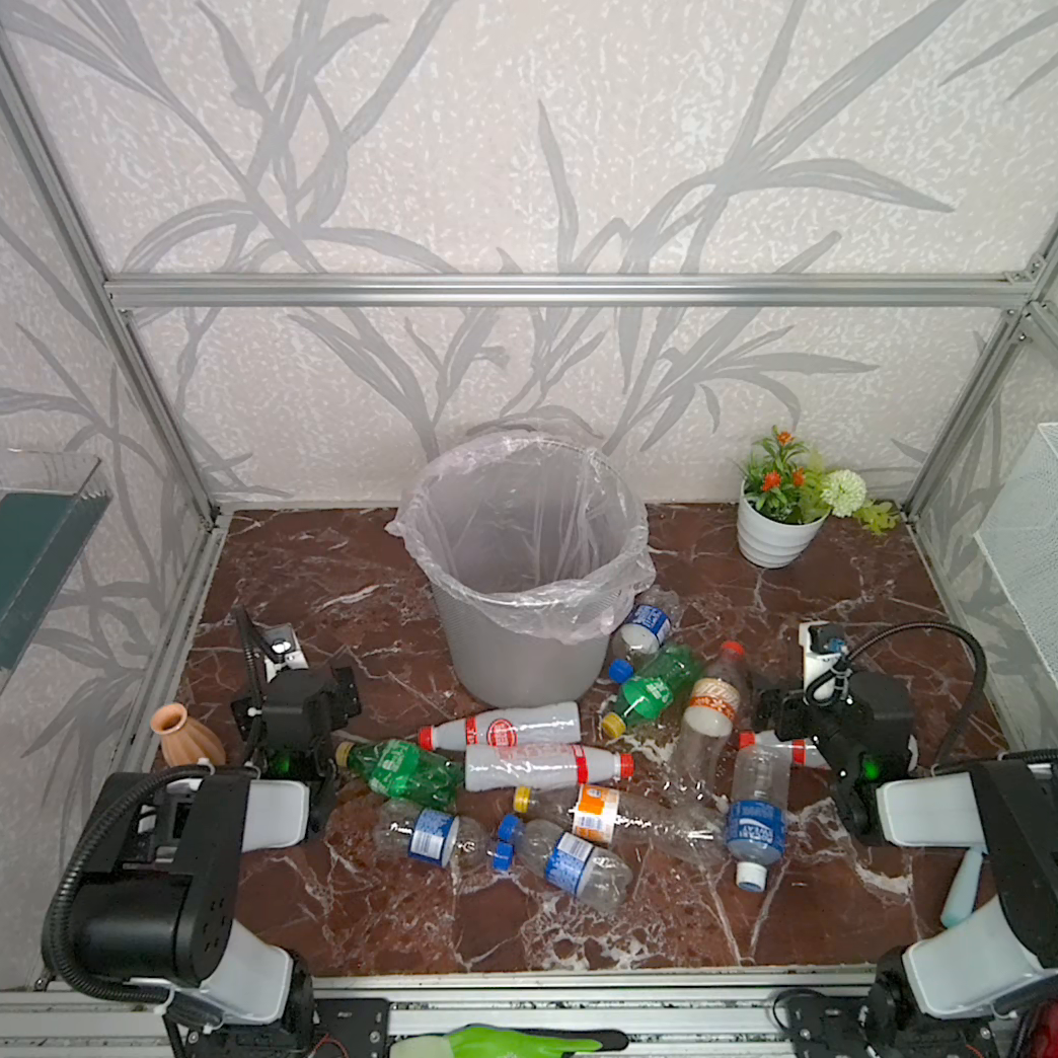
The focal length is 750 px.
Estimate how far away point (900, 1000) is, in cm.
66.9
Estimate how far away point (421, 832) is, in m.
0.833
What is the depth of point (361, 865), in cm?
86.5
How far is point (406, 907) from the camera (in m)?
0.836
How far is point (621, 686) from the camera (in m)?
0.982
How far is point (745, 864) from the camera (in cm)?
83.2
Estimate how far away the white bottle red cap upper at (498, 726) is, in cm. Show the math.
Edges: (417, 731), (580, 721)
Real size ≈ 20.6 cm
Size in pixels = √((580 - 417)² + (731 - 721)²) = 163 px
Depth = focal length · real size / size in pixels = 750 · 20.6 / 163 = 94.8 cm
